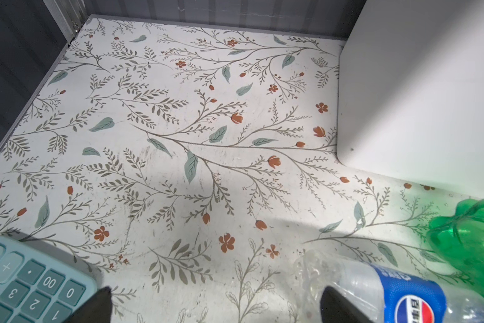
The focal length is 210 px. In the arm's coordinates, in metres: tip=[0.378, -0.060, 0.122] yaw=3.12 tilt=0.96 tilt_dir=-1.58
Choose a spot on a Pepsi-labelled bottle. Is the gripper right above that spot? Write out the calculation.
Pepsi-labelled bottle: pixel (443, 322)
Where the gripper would land: (214, 302)
Gap right in the picture: about 0.152 m
Gap up in the picture: about -0.012 m
Picture right, in the arm's axes = (cos(yaw), sin(yaw)) = (cos(3.12), sin(3.12)) = (-1.000, 0.022)
Picture up, in the arm's axes = (-sin(yaw), cos(yaw)) = (-0.022, -1.000)
Move = gap right * picture right + gap up * picture up = 0.152 * (-1.000, 0.022) + (-0.012) * (-0.022, -1.000) = (-0.152, 0.015) m
Goal = tip + move = (0.378, -0.060) + (-0.152, 0.015) = (0.226, -0.045) m
Length of the move = sqrt((-0.152)^2 + 0.015^2) = 0.153 m
Lined up (within 0.02 m)? 0.153 >= 0.02, so no
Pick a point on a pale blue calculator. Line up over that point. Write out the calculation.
Pale blue calculator: pixel (13, 293)
Where the gripper would land: (214, 302)
Gap right in the picture: about -0.167 m
Gap up in the picture: about 0.007 m
Picture right, in the arm's axes = (cos(yaw), sin(yaw)) = (cos(3.12), sin(3.12)) = (-1.000, 0.022)
Picture up, in the arm's axes = (-sin(yaw), cos(yaw)) = (-0.022, -1.000)
Move = gap right * picture right + gap up * picture up = -0.167 * (-1.000, 0.022) + 0.007 * (-0.022, -1.000) = (0.167, -0.011) m
Goal = tip + move = (0.378, -0.060) + (0.167, -0.011) = (0.545, -0.071) m
Length of the move = sqrt(0.167^2 + (-0.011)^2) = 0.167 m
Already lined up (within 0.02 m)? 0.167 >= 0.02, so no
